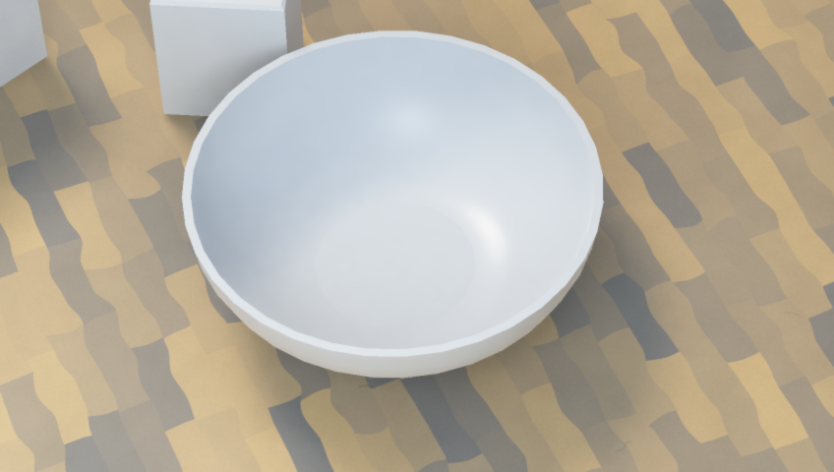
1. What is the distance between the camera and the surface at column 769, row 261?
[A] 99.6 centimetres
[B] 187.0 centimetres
A
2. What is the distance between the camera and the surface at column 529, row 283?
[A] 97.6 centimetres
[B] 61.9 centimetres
A
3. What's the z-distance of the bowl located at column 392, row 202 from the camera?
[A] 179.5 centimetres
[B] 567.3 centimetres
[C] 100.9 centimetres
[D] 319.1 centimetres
C
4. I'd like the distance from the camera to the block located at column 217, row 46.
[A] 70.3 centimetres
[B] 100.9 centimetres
B
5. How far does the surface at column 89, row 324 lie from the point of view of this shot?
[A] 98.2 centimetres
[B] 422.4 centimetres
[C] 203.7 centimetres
A
